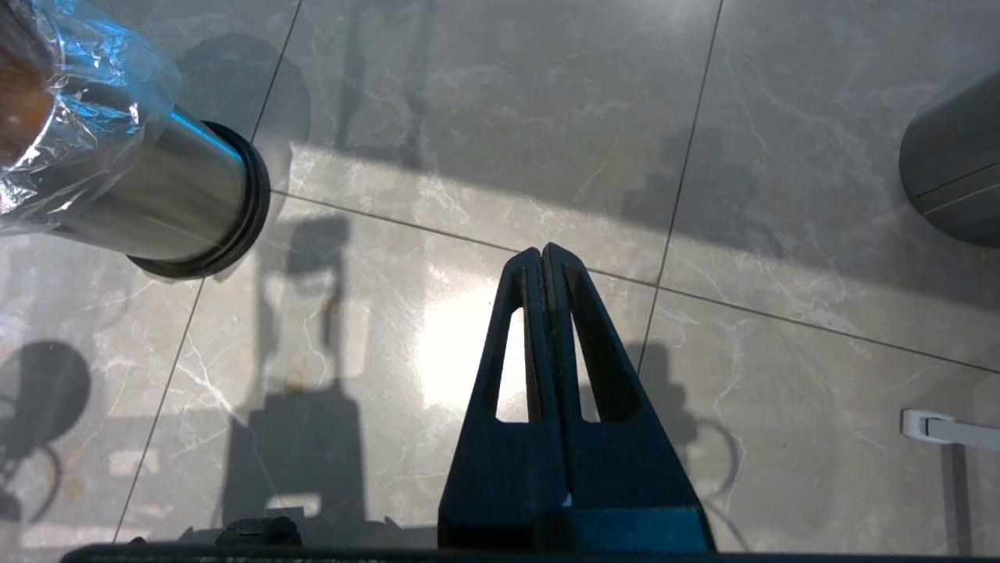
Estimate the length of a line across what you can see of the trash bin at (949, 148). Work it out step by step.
True size ~ 17.7 cm
Edges: (949, 88), (949, 234)
Size in pixels = 234 - 88 = 146 px
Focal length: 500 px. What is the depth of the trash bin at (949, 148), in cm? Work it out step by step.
Distance = focal length * true size / size in pixels = 500 * 17.7 / 146 = 60.6 cm
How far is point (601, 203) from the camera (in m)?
0.656
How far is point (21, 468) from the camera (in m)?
0.662
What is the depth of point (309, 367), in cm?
65.4
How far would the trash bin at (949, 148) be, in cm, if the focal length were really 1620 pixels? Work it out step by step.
Distance = focal length * true size / size in pixels = 1620 * 17.7 / 146 = 196.4 cm
